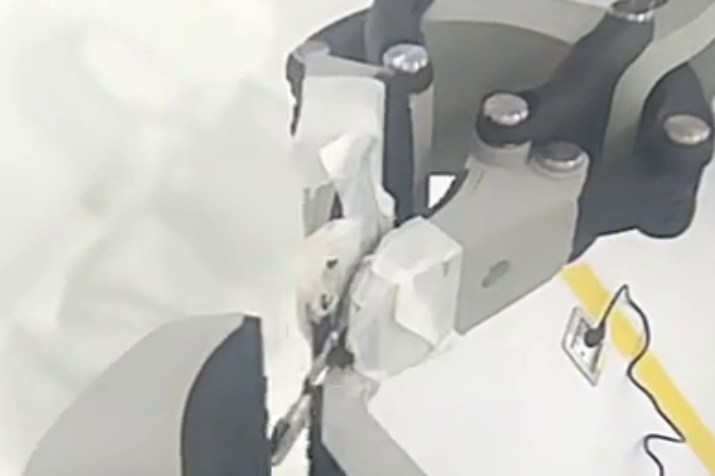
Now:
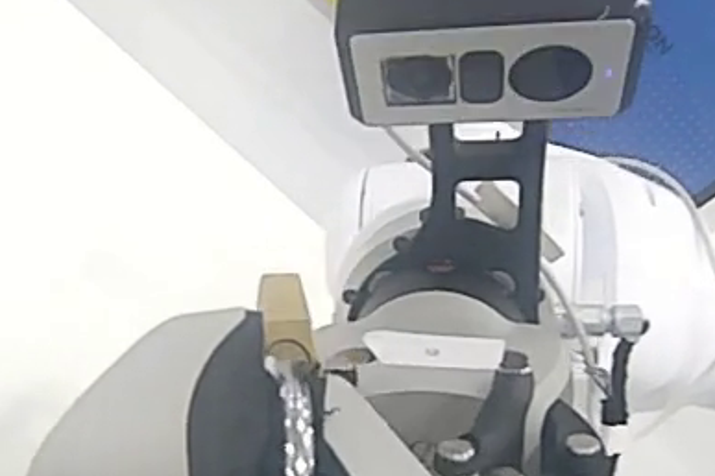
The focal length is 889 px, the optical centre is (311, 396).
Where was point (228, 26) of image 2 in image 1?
out of view
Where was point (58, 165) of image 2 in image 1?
out of view
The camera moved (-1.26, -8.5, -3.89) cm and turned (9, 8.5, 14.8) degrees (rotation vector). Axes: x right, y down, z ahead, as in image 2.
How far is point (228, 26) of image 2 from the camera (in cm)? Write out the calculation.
Same point in image 1: out of view, so can't triangulate
Estimated depth ~ 243.2 cm
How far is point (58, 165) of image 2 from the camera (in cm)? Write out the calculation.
Same point in image 1: out of view, so can't triangulate
Estimated depth ~ 49.4 cm
